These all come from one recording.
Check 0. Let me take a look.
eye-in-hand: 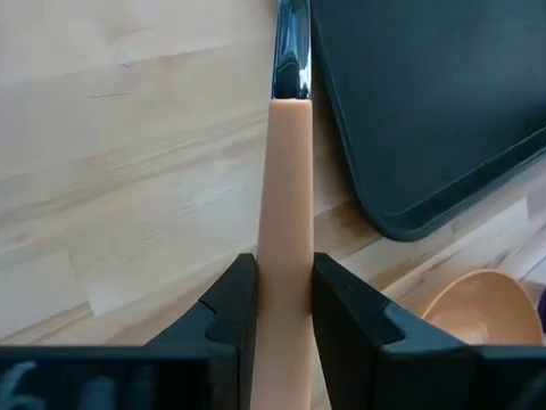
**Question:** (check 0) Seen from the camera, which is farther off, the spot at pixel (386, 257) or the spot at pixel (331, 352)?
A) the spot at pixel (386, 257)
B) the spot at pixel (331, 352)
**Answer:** A

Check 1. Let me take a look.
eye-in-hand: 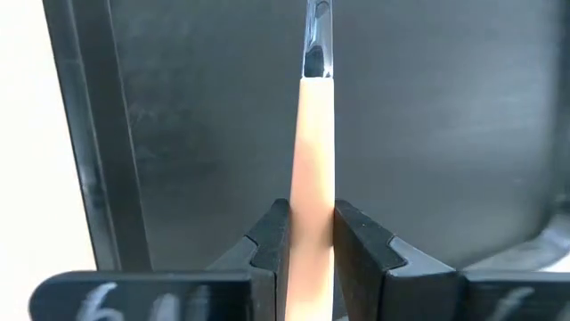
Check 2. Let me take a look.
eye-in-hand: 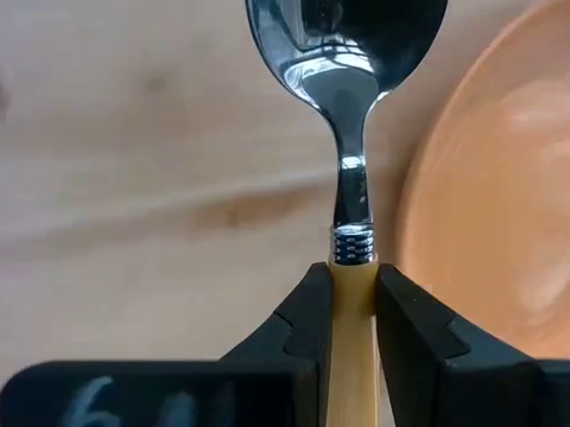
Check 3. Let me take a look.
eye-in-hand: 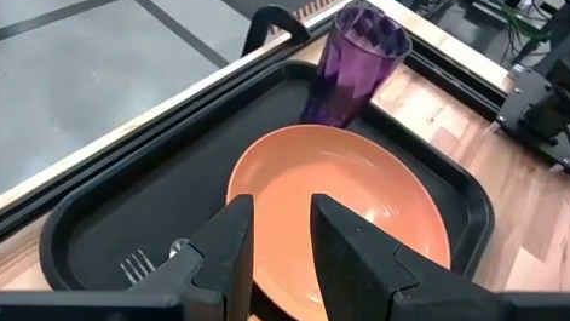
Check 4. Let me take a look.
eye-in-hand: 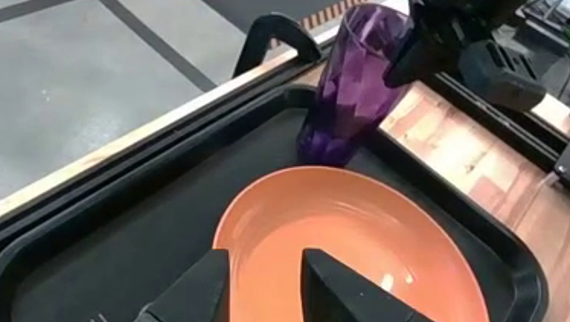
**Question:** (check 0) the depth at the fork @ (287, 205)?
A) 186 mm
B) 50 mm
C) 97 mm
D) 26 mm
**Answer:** C

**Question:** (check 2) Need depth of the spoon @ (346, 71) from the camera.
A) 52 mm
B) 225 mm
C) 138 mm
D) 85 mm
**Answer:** D

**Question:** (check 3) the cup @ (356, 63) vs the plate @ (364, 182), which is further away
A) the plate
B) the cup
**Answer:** A

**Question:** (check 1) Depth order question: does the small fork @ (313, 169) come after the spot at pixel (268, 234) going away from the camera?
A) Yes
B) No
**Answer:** A

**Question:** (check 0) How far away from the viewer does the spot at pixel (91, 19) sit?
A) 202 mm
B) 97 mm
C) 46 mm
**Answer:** A

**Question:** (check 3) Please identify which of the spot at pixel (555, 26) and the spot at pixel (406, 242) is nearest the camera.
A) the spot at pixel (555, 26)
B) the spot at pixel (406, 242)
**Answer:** B

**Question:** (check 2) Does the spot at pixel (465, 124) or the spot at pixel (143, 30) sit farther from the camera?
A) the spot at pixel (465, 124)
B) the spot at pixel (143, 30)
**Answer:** A

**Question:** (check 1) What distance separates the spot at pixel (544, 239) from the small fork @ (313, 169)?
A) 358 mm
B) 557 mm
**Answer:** A

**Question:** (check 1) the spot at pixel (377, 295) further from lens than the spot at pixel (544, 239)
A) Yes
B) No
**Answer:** B

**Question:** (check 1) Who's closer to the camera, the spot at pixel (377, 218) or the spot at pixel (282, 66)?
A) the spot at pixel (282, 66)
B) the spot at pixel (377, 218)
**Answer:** A

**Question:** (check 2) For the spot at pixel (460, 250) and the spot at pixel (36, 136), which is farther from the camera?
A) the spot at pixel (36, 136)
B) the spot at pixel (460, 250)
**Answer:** B

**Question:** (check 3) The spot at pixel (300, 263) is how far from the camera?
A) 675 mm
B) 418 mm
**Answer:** B

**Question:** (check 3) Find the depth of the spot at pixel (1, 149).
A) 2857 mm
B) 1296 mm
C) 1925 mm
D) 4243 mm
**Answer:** B

